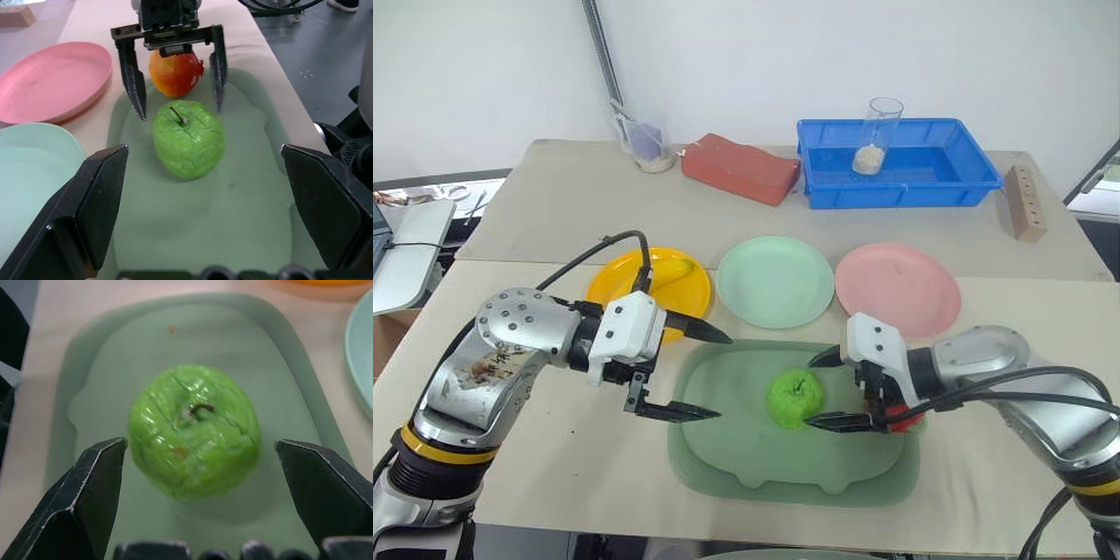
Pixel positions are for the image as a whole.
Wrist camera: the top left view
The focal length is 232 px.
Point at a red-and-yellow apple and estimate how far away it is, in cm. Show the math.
Pixel: (175, 73)
Endpoints: (149, 72), (201, 76)
Span in pixels = sqrt((201 - 149)^2 + (76 - 72)^2) = 52 px
True span: about 6.6 cm
Distance = focal length * true span / span in pixels = 232 * 6.6 / 52 = 29.4 cm
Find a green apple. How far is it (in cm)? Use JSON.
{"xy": [187, 139], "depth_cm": 19.4}
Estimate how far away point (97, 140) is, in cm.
28.3
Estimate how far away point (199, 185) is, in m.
0.230
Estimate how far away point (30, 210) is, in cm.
23.7
